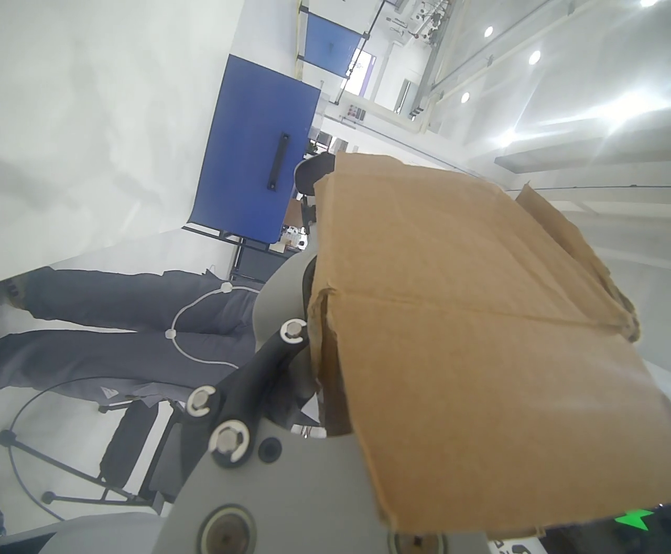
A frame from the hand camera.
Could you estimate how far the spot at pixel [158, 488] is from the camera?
about 1090 mm

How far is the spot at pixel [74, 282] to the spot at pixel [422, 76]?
about 7074 mm

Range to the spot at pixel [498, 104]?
about 4395 mm

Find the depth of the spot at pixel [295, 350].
about 82 mm

